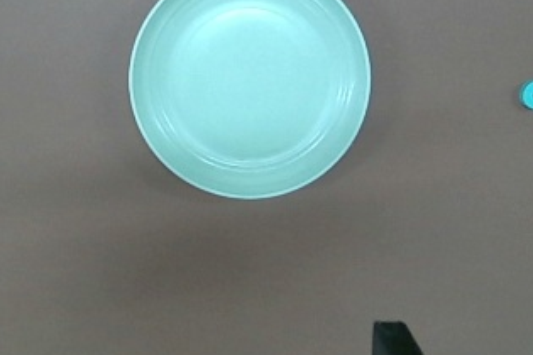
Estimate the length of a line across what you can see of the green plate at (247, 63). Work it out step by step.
Real size ≈ 19.5 cm
Edges: (131, 79), (369, 79)
Apparent size = 369 − 131 = 238 px
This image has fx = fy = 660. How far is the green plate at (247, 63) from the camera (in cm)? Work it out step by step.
Distance from the camera = focal length × real size / apparent size = 660 × 19.5 / 238 = 54.1 cm
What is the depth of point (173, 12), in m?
0.541
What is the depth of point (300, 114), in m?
0.560
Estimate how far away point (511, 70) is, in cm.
56.4
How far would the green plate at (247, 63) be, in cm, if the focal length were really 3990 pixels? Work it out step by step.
Distance from the camera = focal length × real size / apparent size = 3990 × 19.5 / 238 = 326.9 cm
